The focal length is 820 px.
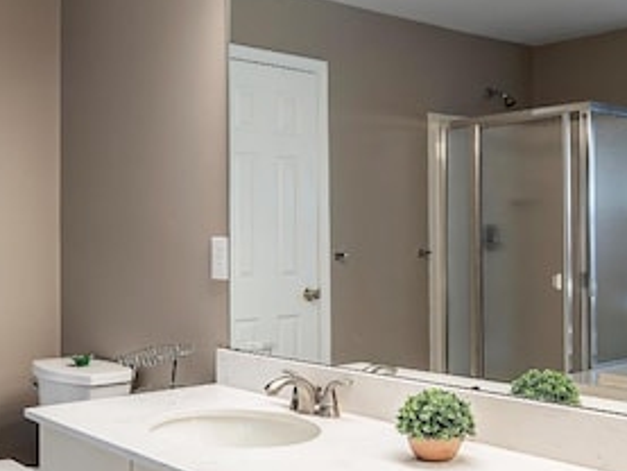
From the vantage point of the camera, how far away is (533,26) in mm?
1683

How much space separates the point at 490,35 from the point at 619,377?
0.74m

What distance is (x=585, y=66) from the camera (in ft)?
5.25

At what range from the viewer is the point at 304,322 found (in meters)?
2.13

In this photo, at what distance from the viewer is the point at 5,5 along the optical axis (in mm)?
2994

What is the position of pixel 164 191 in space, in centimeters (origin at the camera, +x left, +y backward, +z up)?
(47, -257, 14)

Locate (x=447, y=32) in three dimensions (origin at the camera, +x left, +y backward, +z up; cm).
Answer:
(-29, -183, 44)

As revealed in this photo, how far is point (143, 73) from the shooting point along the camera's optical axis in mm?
2661

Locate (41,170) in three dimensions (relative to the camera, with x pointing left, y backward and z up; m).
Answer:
(1.03, -3.06, 0.24)

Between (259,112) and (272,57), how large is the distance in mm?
149

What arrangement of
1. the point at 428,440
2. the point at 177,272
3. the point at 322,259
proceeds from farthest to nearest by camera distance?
the point at 177,272 → the point at 322,259 → the point at 428,440

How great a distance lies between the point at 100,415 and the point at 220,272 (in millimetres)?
614

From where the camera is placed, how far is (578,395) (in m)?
1.55

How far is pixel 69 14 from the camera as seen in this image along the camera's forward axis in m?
3.07

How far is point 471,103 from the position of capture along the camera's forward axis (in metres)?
1.77

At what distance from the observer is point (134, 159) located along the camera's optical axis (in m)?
2.70

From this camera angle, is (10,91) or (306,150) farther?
(10,91)

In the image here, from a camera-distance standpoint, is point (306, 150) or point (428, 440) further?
point (306, 150)

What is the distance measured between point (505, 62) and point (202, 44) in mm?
1028

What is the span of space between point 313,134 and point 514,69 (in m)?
0.60

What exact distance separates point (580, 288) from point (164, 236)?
1.38 m

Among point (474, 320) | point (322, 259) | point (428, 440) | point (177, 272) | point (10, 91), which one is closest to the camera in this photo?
point (428, 440)

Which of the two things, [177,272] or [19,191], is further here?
[19,191]
